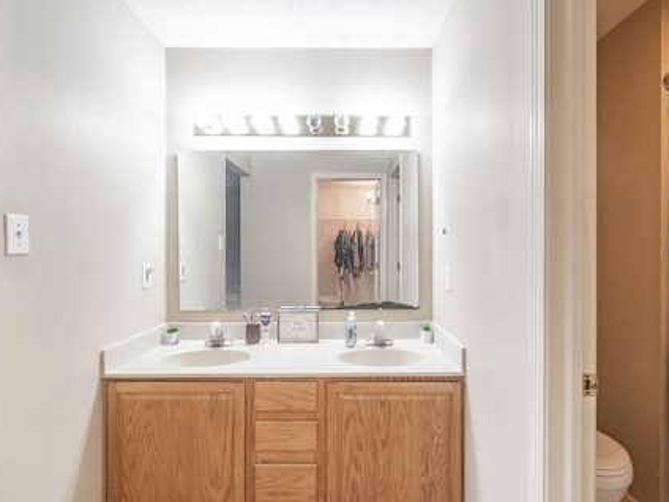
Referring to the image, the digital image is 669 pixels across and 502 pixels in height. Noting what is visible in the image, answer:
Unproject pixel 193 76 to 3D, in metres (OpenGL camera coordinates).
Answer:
(-0.76, 0.93, -2.65)

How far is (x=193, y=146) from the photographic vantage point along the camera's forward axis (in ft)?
8.73

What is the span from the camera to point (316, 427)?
192 centimetres

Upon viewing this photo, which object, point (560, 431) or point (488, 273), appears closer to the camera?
point (560, 431)

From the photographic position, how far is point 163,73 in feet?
8.62

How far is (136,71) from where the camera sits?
2.31 meters

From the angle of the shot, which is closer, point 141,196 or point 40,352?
point 40,352

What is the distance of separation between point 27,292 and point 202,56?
1671 mm

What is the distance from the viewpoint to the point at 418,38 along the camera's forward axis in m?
2.49

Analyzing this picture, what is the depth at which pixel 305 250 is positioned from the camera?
2.61 metres

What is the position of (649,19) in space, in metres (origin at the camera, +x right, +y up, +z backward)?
(1.40, 1.02, -2.10)

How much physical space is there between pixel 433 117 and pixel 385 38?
46cm

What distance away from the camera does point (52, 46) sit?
1.66 m

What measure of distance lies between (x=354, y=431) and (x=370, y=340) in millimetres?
599

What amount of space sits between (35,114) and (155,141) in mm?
964

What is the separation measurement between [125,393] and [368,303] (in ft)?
4.14

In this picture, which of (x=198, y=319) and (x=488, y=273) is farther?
(x=198, y=319)

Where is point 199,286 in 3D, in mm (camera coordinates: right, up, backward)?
(-735, -201, -2605)

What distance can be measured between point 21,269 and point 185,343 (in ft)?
3.77

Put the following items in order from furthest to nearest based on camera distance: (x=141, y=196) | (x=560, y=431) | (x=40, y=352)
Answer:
(x=141, y=196), (x=40, y=352), (x=560, y=431)

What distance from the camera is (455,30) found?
2.09 meters

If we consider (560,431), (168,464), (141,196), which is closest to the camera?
(560,431)

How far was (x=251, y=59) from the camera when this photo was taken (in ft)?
8.67
